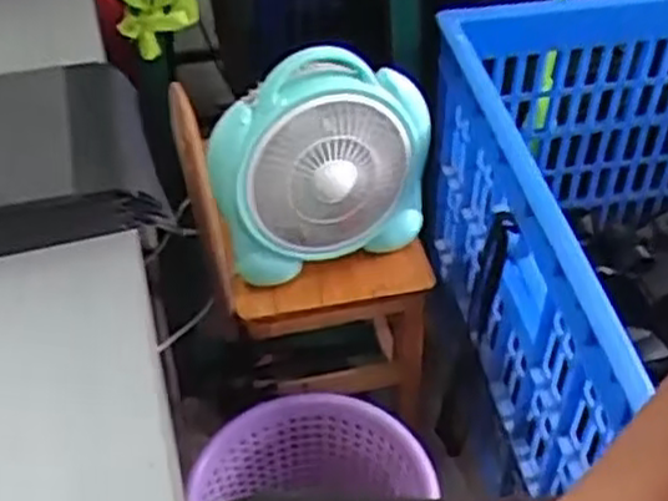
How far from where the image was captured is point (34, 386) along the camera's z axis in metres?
0.517

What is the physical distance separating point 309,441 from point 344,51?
45.9cm

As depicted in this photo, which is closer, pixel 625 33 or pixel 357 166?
pixel 357 166

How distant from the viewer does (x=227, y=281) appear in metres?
0.968

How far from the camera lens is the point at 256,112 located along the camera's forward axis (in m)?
0.851

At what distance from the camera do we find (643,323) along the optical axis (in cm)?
113.2

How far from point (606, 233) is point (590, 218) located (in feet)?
0.153

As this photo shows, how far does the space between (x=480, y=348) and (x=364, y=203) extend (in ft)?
0.912

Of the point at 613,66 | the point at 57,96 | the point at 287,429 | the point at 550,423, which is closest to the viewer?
the point at 57,96

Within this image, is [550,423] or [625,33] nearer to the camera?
[550,423]

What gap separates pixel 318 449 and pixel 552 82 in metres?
0.562

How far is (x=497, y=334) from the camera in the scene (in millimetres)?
1057

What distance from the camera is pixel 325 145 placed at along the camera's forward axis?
0.883m

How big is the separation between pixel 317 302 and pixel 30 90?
0.407 metres

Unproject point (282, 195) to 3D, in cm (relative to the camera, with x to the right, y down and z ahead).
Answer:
(-5.3, -5.7, 90.4)

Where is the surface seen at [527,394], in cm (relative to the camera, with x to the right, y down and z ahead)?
(22.0, 16.3, 99.8)

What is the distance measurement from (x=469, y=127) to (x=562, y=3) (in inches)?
8.30

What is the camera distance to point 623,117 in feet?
3.989

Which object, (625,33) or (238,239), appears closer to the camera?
(238,239)

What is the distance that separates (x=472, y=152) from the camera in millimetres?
1050

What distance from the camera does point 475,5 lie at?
3.579ft

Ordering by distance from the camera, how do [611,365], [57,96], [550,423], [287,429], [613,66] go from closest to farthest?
[57,96], [611,365], [550,423], [287,429], [613,66]

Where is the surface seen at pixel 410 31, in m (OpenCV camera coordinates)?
(0.097, -0.276, 1.111)
